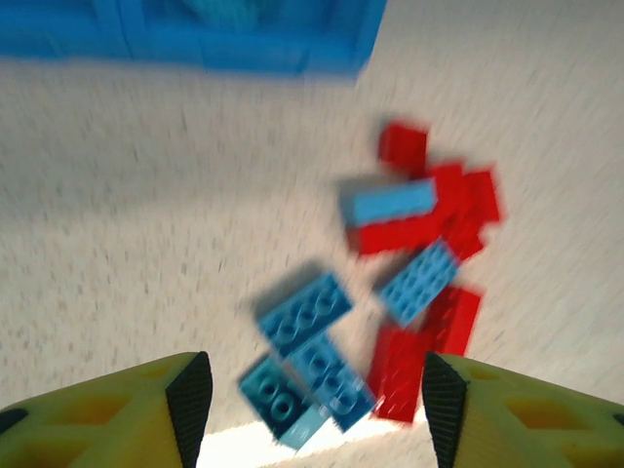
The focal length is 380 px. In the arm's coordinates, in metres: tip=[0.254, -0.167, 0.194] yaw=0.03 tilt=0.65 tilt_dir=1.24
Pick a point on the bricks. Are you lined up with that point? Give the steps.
Bricks: at (304, 310)
Going straight down, the gripper lands at: (252, 313)
Gap right in the picture ≈ 0.034 m
Gap up in the picture ≈ 0.003 m
Picture right, in the arm's axes = (cos(yaw), sin(yaw)) = (cos(0.03), sin(0.03)) = (1.000, 0.030)
Picture up, in the arm's axes = (-sin(yaw), cos(yaw)) = (-0.030, 1.000)
Move = gap right * picture right + gap up * picture up = 0.034 * (1.000, 0.030) + 0.003 * (-0.030, 1.000) = (0.034, 0.004) m
Goal = tip + move = (0.254, -0.167) + (0.034, 0.004) = (0.288, -0.163) m
Distance to move = sqrt(0.034^2 + 0.004^2) = 0.034 m
Lined up (within 0.02 m)? 0.034 >= 0.02, so no
